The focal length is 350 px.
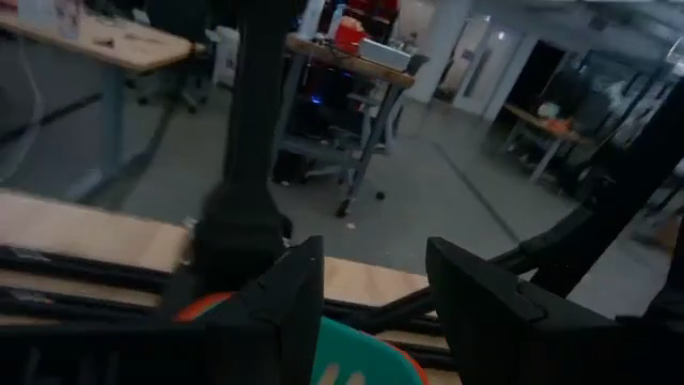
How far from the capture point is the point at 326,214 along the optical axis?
242.0 cm

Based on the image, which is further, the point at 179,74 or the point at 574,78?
the point at 574,78

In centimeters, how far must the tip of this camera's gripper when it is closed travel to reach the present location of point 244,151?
24.5

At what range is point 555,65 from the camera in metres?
5.475

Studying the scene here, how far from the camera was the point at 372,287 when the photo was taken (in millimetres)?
549

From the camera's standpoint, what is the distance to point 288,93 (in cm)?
217.7

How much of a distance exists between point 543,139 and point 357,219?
4.161 meters

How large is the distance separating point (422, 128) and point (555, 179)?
7.192ft

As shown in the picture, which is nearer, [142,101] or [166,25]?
[142,101]

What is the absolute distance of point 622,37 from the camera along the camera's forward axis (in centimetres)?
487.8

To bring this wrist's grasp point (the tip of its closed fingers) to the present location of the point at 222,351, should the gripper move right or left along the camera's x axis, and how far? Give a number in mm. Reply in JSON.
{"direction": "left", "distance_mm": 24}

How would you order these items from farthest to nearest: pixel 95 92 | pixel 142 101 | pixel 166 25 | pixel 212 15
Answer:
pixel 212 15, pixel 166 25, pixel 142 101, pixel 95 92

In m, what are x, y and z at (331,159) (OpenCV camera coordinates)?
(-0.086, -0.246, 2.367)

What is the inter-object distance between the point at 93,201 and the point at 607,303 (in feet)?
11.666

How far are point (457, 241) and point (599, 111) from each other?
4.043 meters

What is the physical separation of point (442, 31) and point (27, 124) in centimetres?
552.4

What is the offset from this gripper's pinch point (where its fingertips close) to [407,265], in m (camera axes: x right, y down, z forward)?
(0.393, 0.425, 2.098)

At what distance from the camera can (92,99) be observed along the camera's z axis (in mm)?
2715

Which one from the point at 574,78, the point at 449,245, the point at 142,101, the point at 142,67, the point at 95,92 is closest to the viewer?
the point at 449,245

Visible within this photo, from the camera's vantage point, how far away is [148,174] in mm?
2151

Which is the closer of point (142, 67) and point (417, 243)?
point (142, 67)

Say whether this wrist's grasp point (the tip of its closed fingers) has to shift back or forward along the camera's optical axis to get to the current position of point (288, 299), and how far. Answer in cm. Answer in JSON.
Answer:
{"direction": "back", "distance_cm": 4.4}

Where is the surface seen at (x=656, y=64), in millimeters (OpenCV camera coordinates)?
(4297, -1806, 4716)

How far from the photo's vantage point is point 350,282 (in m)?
0.542

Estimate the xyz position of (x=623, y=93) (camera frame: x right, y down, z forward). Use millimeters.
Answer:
(4025, -1477, 4934)

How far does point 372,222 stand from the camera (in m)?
2.530

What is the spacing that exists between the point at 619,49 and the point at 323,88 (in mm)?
4900
